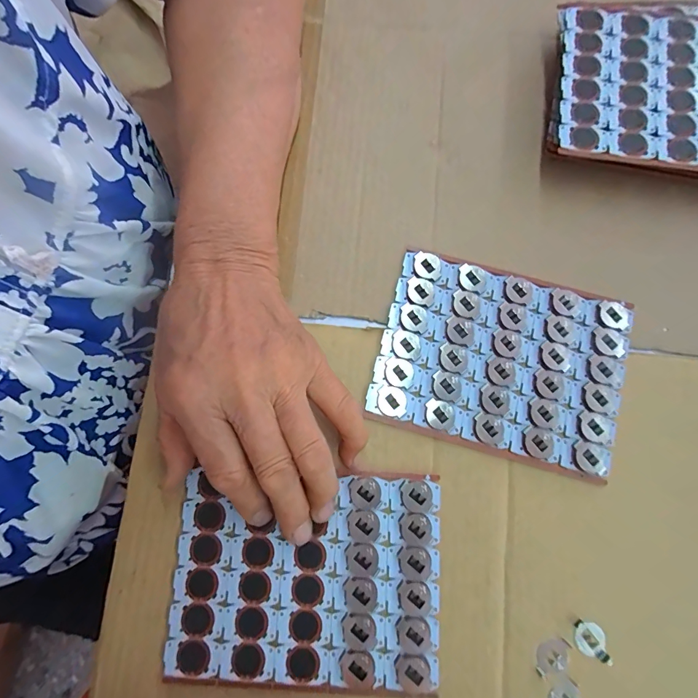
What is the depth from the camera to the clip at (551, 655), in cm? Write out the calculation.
Edge pixels: (553, 637), (553, 675)
Physical span across the view ≈ 2.1 cm
Span in pixels = 675 - 637 = 38 px
Focal length ≈ 390 px
Depth = focal length · physical span / span in pixels = 390 · 2.1 / 38 = 21.6 cm
